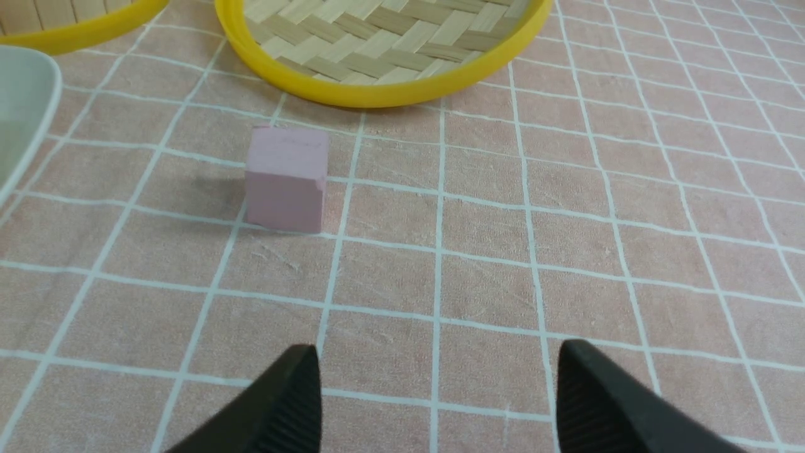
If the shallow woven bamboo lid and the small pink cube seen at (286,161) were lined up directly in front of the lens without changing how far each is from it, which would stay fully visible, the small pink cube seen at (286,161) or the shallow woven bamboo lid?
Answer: the small pink cube
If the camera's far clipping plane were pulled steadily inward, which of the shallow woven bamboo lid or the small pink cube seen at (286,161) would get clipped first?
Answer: the shallow woven bamboo lid
